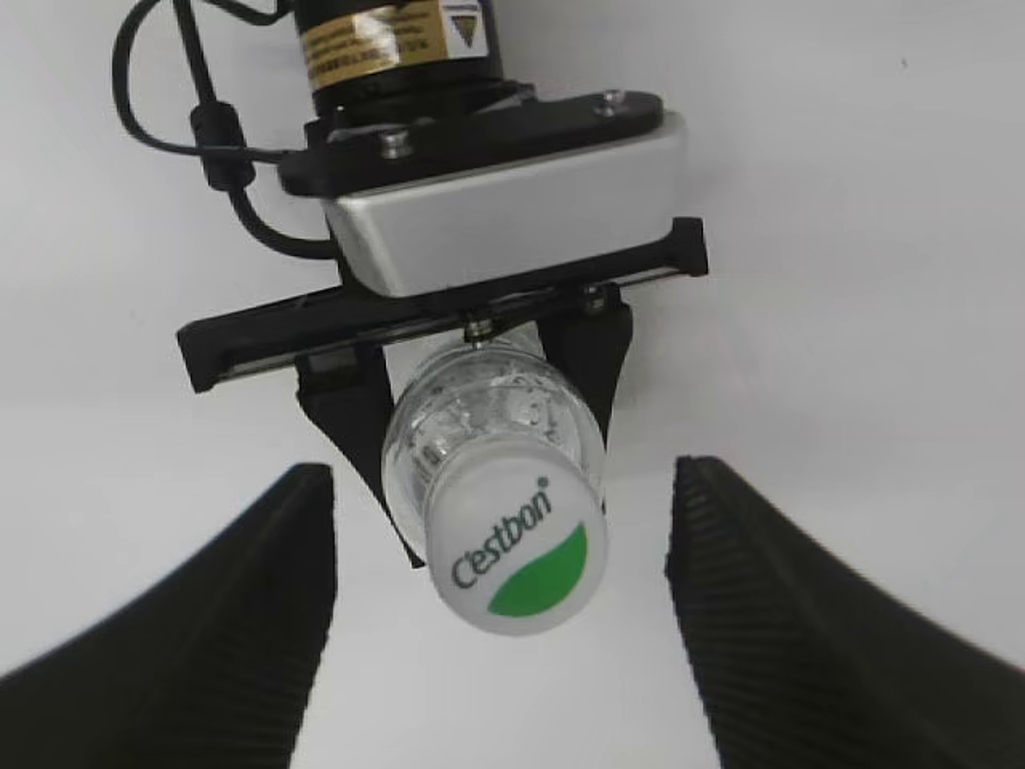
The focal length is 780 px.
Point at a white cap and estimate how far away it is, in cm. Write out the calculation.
Location: (518, 537)
Edges: (515, 438), (515, 635)
Size in the image = 635 - 438 = 197 px
Actual size ~ 3.4 cm
Depth = focal length * actual size / size in the image = 780 * 3.4 / 197 = 13.5 cm
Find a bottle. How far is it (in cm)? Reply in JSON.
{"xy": [492, 444], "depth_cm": 14.1}
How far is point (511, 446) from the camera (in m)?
0.14
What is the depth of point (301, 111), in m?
0.30
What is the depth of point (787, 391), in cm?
31.5
